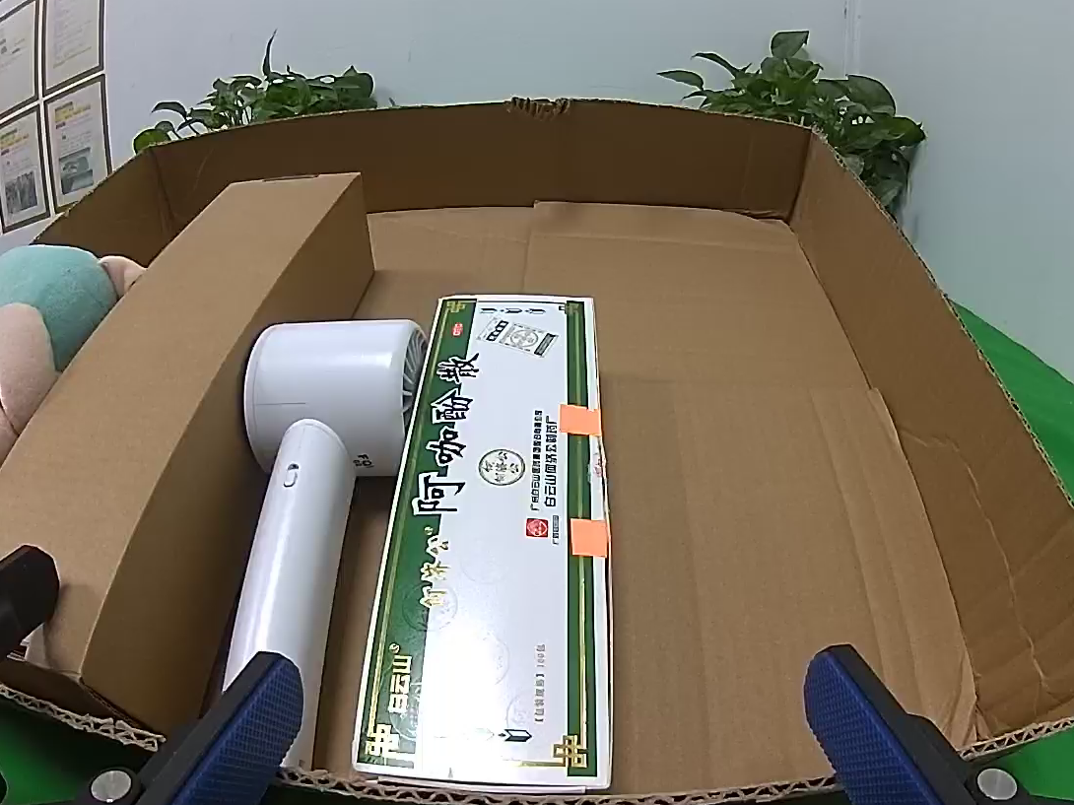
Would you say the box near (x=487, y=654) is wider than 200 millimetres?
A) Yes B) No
B)
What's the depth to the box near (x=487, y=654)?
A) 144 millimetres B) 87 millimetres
A)
